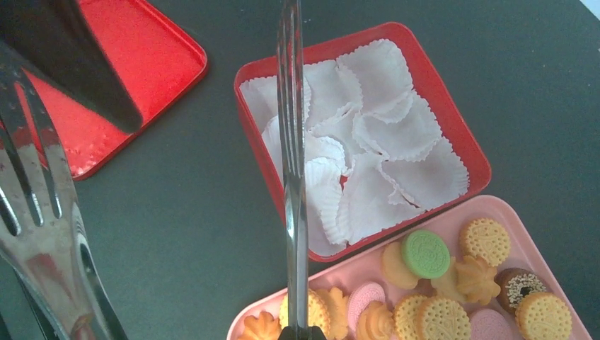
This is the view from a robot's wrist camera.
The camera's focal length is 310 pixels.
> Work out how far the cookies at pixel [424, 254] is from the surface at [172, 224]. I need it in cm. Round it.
about 23 centimetres
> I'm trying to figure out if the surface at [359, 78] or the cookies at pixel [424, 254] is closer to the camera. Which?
the cookies at pixel [424, 254]
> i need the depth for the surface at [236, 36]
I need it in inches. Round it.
about 13 inches
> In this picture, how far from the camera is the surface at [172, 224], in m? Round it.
about 0.28 metres
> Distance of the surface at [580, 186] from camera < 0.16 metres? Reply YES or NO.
NO
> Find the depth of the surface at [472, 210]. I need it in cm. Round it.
about 31 centimetres
